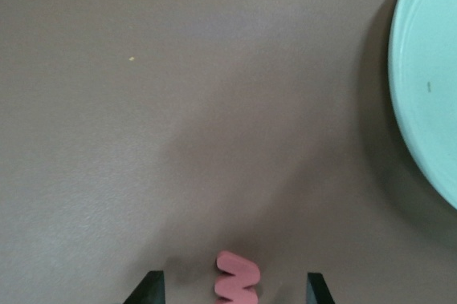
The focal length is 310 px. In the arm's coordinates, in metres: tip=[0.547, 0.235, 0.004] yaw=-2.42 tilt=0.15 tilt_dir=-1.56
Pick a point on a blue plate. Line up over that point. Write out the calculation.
Blue plate: pixel (451, 52)
Going straight down, the gripper lands at: (237, 280)
Gap right in the picture ≈ 0.128 m
Gap up in the picture ≈ 0.129 m
Picture right, in the arm's axes = (cos(yaw), sin(yaw)) = (cos(-2.42), sin(-2.42)) = (-0.751, -0.661)
Picture up, in the arm's axes = (-sin(yaw), cos(yaw)) = (0.661, -0.751)
Move = gap right × picture right + gap up × picture up = 0.128 × (-0.751, -0.661) + 0.129 × (0.661, -0.751) = (-0.011, -0.181) m
Goal = tip + move = (0.547, 0.235) + (-0.011, -0.181) = (0.536, 0.054) m
Length of the move = √((-0.011)² + (-0.181)²) = 0.181 m
Lined up to begin with (within 0.02 m)? 0.181 ≥ 0.02, so no
